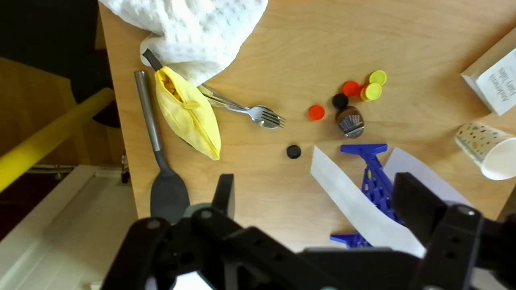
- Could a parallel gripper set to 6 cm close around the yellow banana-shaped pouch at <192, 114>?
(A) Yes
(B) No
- B
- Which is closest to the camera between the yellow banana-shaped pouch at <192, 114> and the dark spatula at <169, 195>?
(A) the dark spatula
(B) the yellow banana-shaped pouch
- B
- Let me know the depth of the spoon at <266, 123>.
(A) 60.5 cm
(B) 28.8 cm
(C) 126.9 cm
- A
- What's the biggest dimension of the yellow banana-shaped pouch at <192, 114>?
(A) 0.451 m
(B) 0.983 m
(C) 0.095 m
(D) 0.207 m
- D
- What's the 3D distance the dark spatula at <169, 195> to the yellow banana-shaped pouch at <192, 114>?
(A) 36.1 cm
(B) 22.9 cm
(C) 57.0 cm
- B
